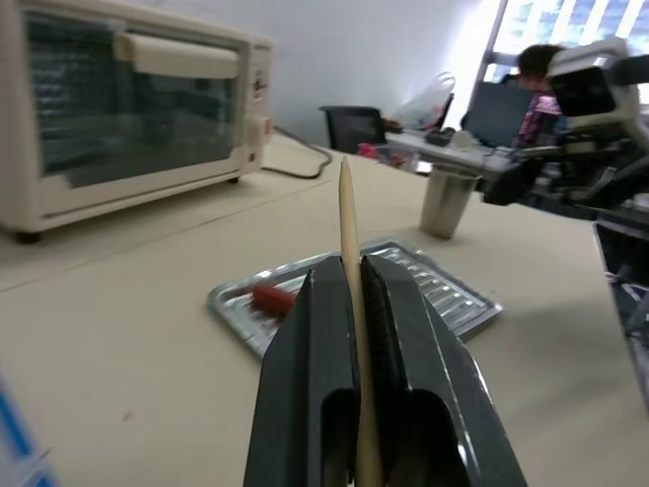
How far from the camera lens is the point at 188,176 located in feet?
1.50

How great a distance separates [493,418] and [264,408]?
0.04m

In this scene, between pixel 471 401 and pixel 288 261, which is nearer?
pixel 471 401

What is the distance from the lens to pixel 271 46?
499 millimetres

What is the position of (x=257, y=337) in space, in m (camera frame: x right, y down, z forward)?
(-0.046, 0.064, 0.276)

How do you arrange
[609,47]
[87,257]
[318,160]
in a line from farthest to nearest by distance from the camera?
[318,160] > [87,257] > [609,47]

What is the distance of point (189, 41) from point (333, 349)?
0.42 m

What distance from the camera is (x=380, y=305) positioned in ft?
0.24

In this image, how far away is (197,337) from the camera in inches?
10.93

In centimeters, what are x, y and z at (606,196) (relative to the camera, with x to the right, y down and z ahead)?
(23.6, -4.1, 32.8)

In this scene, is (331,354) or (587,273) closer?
(331,354)

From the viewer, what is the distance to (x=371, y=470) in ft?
0.21

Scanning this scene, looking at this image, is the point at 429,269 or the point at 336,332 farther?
the point at 429,269

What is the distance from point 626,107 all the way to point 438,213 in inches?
9.22

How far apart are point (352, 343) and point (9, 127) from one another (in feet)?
1.16

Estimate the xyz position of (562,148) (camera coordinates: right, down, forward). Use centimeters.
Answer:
(20.6, -8.4, 34.1)

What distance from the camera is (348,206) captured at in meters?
0.12

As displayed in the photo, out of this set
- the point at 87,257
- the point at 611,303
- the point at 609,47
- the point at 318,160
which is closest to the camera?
the point at 609,47

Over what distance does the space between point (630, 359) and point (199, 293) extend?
376 millimetres

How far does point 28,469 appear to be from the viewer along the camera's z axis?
0.591 feet

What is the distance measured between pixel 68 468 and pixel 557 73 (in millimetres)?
411

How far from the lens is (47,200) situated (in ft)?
1.07

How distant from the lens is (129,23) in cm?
33.2
